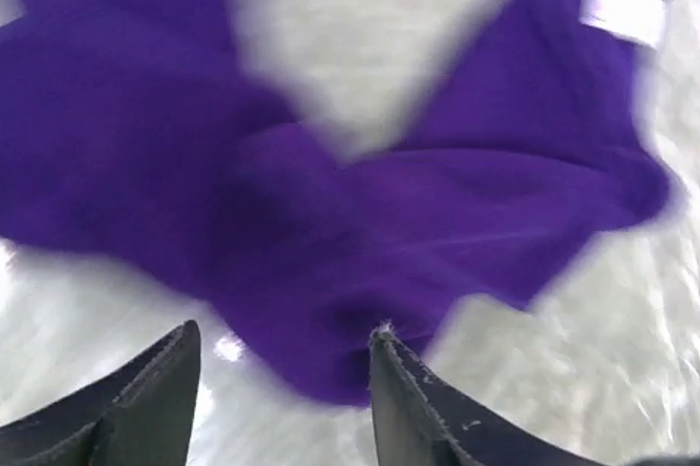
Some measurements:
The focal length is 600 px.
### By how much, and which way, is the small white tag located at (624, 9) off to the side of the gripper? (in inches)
Approximately 6.6 in right.

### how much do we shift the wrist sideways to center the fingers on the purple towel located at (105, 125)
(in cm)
7.6 cm left, roughly.

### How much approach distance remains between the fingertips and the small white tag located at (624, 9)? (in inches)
Around 8.7 in forward.

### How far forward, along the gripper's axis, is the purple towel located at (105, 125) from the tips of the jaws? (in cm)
11.4 cm ahead.

